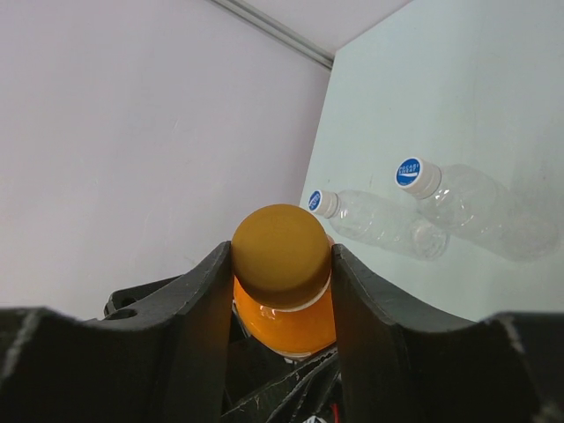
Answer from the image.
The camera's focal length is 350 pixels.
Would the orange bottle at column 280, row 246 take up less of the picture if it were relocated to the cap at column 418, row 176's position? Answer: yes
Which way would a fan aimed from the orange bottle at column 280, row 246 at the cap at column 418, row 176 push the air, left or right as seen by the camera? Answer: right
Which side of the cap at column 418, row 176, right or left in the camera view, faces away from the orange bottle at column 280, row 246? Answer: right
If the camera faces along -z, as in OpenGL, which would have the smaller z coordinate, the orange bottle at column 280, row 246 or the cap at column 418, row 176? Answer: the cap
